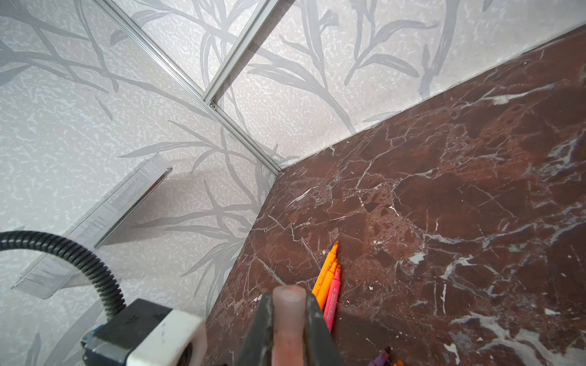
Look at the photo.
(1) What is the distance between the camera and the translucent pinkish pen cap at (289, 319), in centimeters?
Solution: 9.2 cm.
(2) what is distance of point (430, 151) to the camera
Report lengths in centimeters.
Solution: 38.5 cm.
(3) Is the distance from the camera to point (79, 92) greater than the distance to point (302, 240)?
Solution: Yes.
